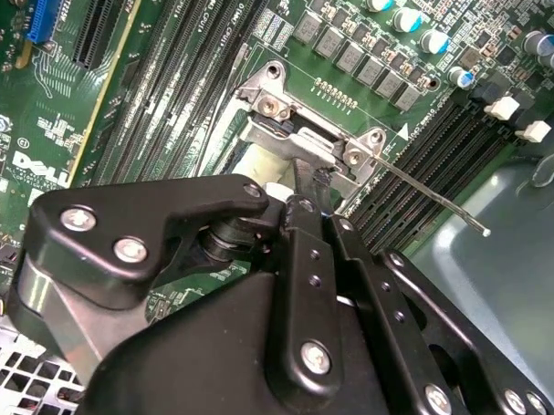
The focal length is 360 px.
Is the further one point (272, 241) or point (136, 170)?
point (136, 170)

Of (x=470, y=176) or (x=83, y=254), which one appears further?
(x=470, y=176)

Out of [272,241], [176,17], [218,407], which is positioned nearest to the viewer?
[218,407]

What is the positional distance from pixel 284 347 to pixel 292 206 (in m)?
0.061

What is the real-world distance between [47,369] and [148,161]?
0.615ft

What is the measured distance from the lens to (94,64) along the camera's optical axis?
14.2cm

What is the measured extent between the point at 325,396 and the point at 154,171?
0.139 m

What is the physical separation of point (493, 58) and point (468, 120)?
27 mm

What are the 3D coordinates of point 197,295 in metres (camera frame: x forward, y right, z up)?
(0.218, -0.048, -0.053)

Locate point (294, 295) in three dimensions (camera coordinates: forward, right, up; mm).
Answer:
(75, 4, -18)

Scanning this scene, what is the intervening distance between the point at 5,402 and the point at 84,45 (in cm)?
22.7

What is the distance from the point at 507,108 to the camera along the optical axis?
0.143m

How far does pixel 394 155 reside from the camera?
6.81 inches

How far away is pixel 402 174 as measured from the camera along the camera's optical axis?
17.1 cm

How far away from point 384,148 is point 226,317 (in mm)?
127

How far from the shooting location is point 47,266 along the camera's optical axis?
0.215 ft

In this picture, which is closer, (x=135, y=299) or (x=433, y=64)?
(x=135, y=299)

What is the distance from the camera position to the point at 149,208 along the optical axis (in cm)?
8.1

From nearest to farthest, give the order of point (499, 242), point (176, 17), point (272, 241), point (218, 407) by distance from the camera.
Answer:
point (218, 407), point (272, 241), point (176, 17), point (499, 242)

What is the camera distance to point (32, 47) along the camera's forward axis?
0.475ft

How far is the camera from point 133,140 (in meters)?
0.163

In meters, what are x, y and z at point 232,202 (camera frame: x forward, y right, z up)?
(0.101, -0.012, 0.001)

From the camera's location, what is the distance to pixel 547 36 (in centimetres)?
13.8
